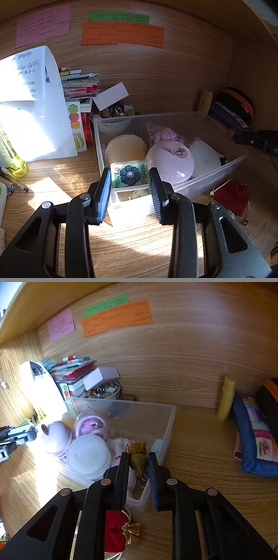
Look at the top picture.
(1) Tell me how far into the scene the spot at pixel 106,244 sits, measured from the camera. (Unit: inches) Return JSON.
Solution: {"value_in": 5.0}
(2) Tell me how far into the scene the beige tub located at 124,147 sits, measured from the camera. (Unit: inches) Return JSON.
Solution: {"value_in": 7.3}
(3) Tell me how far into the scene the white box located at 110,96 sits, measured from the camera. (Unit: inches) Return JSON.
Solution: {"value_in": 10.2}
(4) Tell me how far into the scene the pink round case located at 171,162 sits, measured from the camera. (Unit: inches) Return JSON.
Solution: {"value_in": 5.5}
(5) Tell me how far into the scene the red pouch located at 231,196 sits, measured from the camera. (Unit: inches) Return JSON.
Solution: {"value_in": 6.9}
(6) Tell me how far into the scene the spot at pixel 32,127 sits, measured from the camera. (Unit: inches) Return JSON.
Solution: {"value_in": 7.0}
